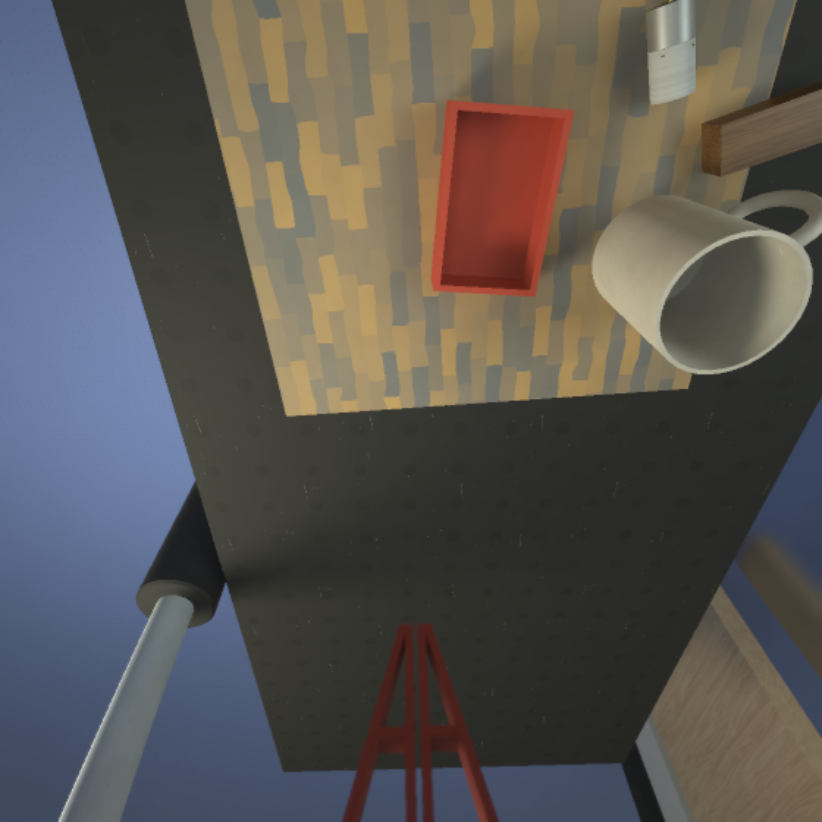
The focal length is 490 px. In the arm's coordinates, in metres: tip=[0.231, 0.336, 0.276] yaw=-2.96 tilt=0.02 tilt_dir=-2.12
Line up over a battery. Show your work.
Battery: pixel (671, 50)
Spot straight below the gripper: (401, 261)
Gap right in the picture ≈ 0.165 m
Gap up in the picture ≈ 0.127 m
Picture right, in the arm's axes = (cos(yaw), sin(yaw)) = (cos(-2.96), sin(-2.96)) = (-0.984, -0.181)
Picture up, in the arm's axes = (-sin(yaw), cos(yaw)) = (0.181, -0.984)
Move = gap right × picture right + gap up × picture up = 0.165 × (-0.984, -0.181) + 0.127 × (0.181, -0.984) = (-0.139, -0.155) m
Goal = tip + move = (0.231, 0.336) + (-0.139, -0.155) = (0.092, 0.181) m
Length of the move = √((-0.139)² + (-0.155)²) = 0.208 m
Lined up already (within 0.02 m)? 0.208 ≥ 0.02, so no
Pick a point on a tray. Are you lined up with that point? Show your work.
Tray: pixel (496, 195)
Spot straight below the gripper: (401, 261)
Gap right in the picture ≈ 0.070 m
Gap up in the picture ≈ 0.046 m
Picture right, in the arm's axes = (cos(yaw), sin(yaw)) = (cos(-2.96), sin(-2.96)) = (-0.984, -0.181)
Picture up, in the arm's axes = (-sin(yaw), cos(yaw)) = (0.181, -0.984)
Move = gap right × picture right + gap up × picture up = 0.070 × (-0.984, -0.181) + 0.046 × (0.181, -0.984) = (-0.061, -0.058) m
Goal = tip + move = (0.231, 0.336) + (-0.061, -0.058) = (0.170, 0.278) m
Length of the move = √((-0.061)² + (-0.058)²) = 0.084 m
Lined up (within 0.02 m)? 0.084 ≥ 0.02, so no
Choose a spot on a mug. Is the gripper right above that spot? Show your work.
Mug: pixel (718, 288)
Spot straight below the gripper: (401, 261)
Gap right in the picture ≈ 0.233 m
Gap up in the picture ≈ -0.016 m
Picture right, in the arm's axes = (cos(yaw), sin(yaw)) = (cos(-2.96), sin(-2.96)) = (-0.984, -0.181)
Picture up, in the arm's axes = (-sin(yaw), cos(yaw)) = (0.181, -0.984)
Move = gap right × picture right + gap up × picture up = 0.233 × (-0.984, -0.181) + (-0.016) × (0.181, -0.984) = (-0.232, -0.026) m
Goal = tip + move = (0.231, 0.336) + (-0.232, -0.026) = (-0.001, 0.310) m
Length of the move = √((-0.232)² + (-0.026)²) = 0.233 m
Lined up (within 0.02 m)? 0.233 ≥ 0.02, so no
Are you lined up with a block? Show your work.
Block: pixel (762, 131)
Spot straight below the gripper: (401, 261)
Gap right in the picture ≈ 0.236 m
Gap up in the picture ≈ 0.084 m
Picture right, in the arm's axes = (cos(yaw), sin(yaw)) = (cos(-2.96), sin(-2.96)) = (-0.984, -0.181)
Picture up, in the arm's axes = (-sin(yaw), cos(yaw)) = (0.181, -0.984)
Move = gap right × picture right + gap up × picture up = 0.236 × (-0.984, -0.181) + 0.084 × (0.181, -0.984) = (-0.217, -0.125) m
Goal = tip + move = (0.231, 0.336) + (-0.217, -0.125) = (0.014, 0.211) m
Length of the move = √((-0.217)² + (-0.125)²) = 0.250 m
Lined up (within 0.02 m)? 0.250 ≥ 0.02, so no
